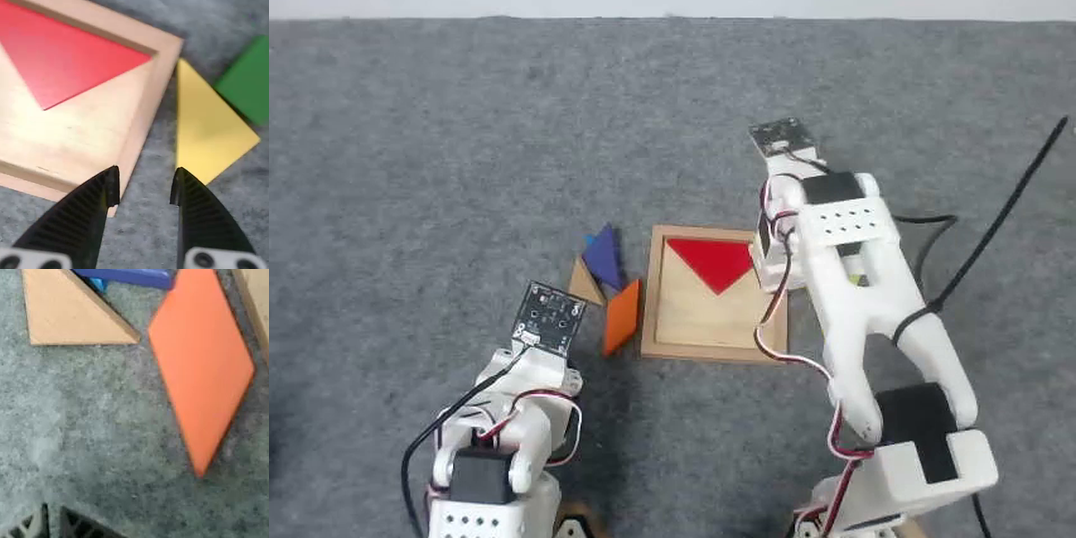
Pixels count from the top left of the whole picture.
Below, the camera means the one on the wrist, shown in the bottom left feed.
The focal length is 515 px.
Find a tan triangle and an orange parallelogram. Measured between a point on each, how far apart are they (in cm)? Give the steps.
Tan triangle: at (64, 308), depth ≈ 14.7 cm
Orange parallelogram: at (200, 370), depth ≈ 14.0 cm
Difference across the image ≈ 4.2 cm
Depth difference = 14.7 - 14.0 = 0.7 cm
Straight-line distance = √(difference across the image² + depth difference²) = √(4.2² + 0.7²) = 4.3 cm
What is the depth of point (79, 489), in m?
0.144
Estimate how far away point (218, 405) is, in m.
0.136
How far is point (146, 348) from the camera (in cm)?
15.3
